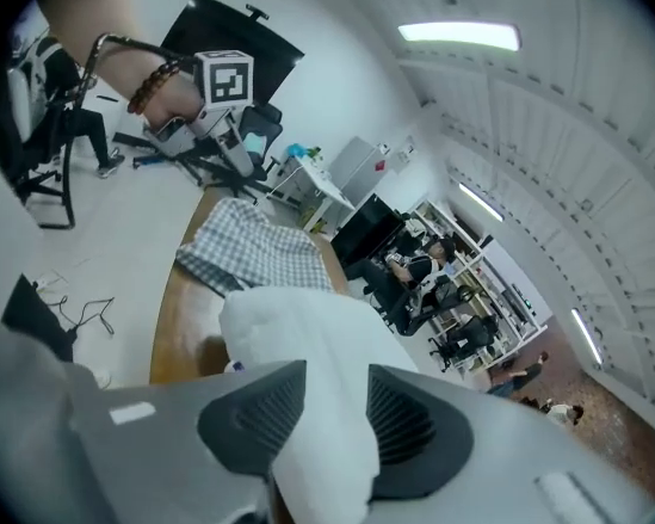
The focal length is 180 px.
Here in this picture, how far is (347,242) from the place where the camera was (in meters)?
2.154

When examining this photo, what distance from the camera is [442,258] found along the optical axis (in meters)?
1.569

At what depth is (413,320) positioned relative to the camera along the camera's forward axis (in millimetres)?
1502

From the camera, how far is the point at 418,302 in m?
1.486

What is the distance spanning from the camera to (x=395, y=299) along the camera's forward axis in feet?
5.179

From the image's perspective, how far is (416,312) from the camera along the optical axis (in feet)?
4.919

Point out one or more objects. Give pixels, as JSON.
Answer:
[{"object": "pillow", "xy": [307, 328]}, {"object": "pillowcase", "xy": [253, 252]}]
